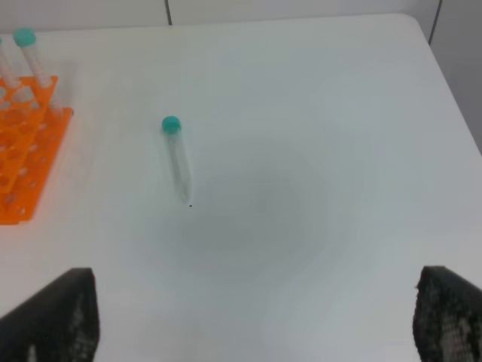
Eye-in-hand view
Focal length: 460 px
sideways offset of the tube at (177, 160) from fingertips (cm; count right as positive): -6
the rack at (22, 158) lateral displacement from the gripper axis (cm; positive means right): -19
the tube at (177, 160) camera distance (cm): 49
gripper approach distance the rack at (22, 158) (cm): 31
